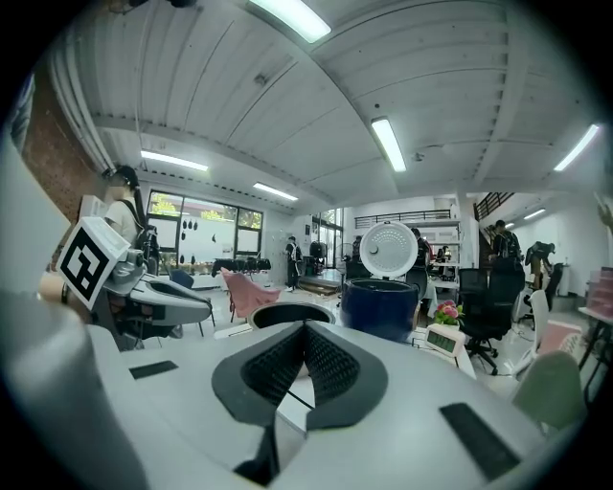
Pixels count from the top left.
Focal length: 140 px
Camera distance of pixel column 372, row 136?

~156.2 centimeters

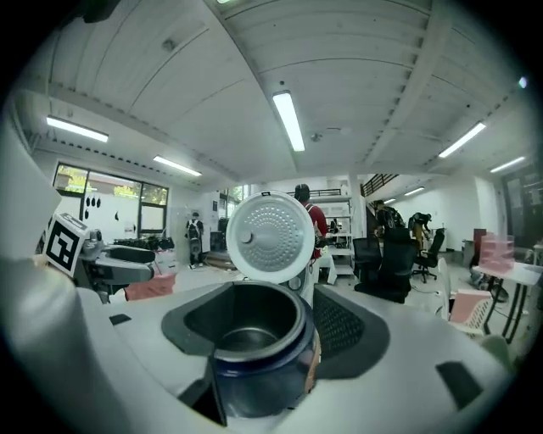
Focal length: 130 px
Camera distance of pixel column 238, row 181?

~404.6 centimeters

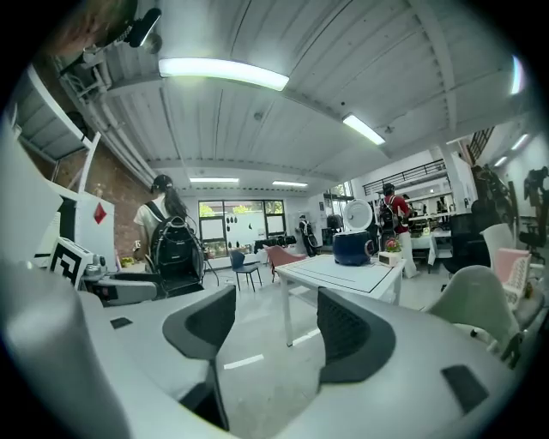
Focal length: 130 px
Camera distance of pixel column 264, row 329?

~128.1 centimeters

